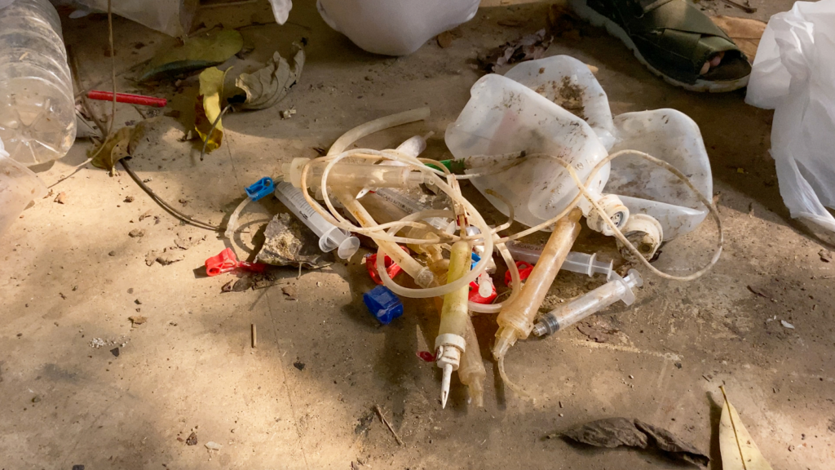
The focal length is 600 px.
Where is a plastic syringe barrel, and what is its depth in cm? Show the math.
Location: (567, 264)
Edges: (507, 246), (611, 269)
Size in pixels = sqrt((611 - 507)^2 + (269 - 246)^2) = 107 px
Actual size: about 8.3 cm
Distance = focal length * actual size / size in pixels = 600 * 8.3 / 107 = 46.5 cm
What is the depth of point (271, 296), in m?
0.45
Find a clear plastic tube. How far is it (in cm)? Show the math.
Location: (536, 286)
Edges: (496, 358), (578, 209)
Size in pixels = sqrt((578 - 496)^2 + (358 - 209)^2) = 170 px
Actual size: about 12.1 cm
Distance = focal length * actual size / size in pixels = 600 * 12.1 / 170 = 42.7 cm
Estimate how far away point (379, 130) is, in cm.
58.1
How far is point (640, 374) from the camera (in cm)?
41.6
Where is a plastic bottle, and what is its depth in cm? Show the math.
Location: (529, 135)
Edges: (467, 103), (625, 222)
Size in pixels = sqrt((625 - 467)^2 + (222 - 103)^2) = 198 px
Actual size: about 16.5 cm
Distance = focal length * actual size / size in pixels = 600 * 16.5 / 198 = 50.0 cm
